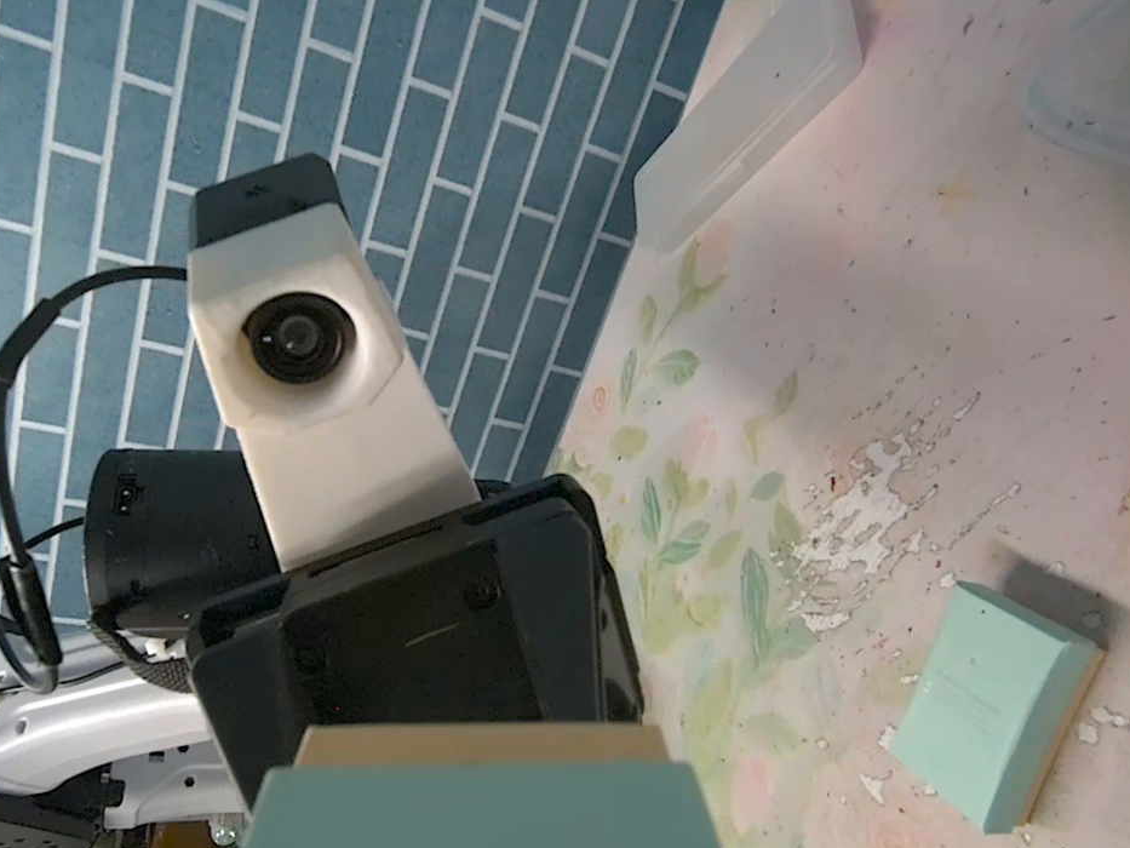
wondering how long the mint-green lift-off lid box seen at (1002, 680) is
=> 8.0 centimeters
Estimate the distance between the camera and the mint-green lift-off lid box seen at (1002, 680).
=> 32.1 centimeters
